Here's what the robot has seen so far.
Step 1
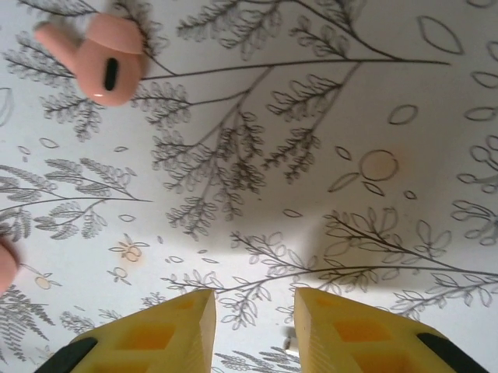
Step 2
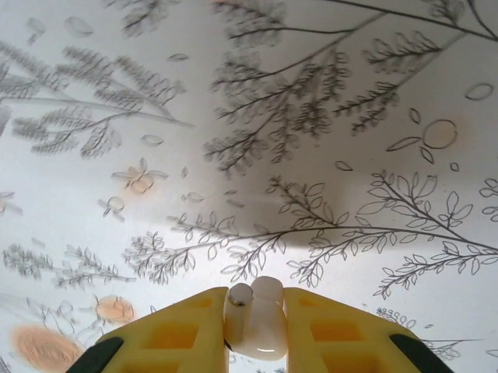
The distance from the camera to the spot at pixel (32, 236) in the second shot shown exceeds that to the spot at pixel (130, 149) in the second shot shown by 2.3 cm.
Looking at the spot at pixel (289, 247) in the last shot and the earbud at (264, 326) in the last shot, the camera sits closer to the earbud at (264, 326) in the last shot.
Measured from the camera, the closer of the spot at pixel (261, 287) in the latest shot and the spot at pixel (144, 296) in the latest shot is the spot at pixel (261, 287) in the latest shot.
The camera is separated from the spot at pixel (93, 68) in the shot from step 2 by 9.0 cm.
